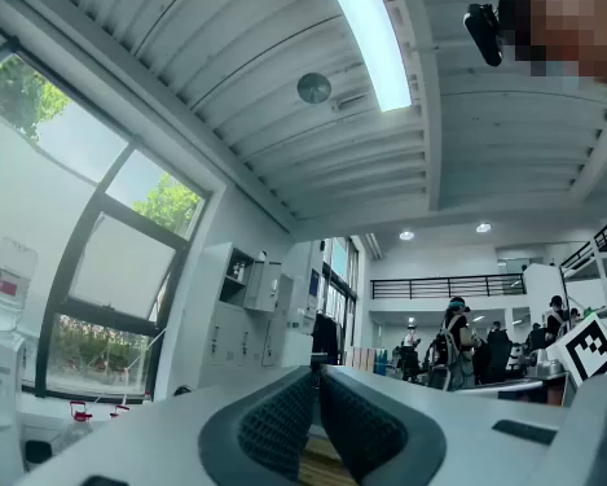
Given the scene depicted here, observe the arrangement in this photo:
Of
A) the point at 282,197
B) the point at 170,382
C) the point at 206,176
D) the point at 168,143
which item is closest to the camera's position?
the point at 170,382

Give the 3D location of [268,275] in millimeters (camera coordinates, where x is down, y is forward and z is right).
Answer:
(276, 1664, -304)

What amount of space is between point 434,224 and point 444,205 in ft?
0.97

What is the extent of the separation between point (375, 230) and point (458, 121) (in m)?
1.67

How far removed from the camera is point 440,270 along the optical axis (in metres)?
4.21

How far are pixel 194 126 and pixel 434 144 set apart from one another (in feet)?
7.24

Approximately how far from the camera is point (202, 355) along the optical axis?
1.14 metres

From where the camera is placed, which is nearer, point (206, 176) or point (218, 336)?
point (218, 336)

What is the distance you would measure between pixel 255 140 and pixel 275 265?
133.8 cm

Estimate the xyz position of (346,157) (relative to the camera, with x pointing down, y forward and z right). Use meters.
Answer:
(-0.927, 2.028, 0.445)

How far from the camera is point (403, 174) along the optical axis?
2.10m

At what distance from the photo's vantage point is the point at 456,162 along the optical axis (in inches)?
68.69

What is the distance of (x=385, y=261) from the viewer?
16.150 ft

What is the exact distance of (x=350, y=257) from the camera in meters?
5.22

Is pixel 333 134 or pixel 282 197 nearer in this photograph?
pixel 333 134

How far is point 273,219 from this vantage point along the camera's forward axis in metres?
2.90

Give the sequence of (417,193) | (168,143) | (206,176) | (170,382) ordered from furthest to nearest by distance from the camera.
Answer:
(417,193) > (206,176) > (168,143) > (170,382)

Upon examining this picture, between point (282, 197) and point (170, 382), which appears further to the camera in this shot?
point (282, 197)

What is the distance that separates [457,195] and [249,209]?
268.5cm

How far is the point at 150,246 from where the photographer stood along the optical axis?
66.06 inches

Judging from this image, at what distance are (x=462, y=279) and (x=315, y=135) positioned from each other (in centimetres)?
483.3

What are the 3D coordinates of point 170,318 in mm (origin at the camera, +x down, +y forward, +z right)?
(673, 1590, -1283)

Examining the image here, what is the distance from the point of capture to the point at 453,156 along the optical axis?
168.8cm
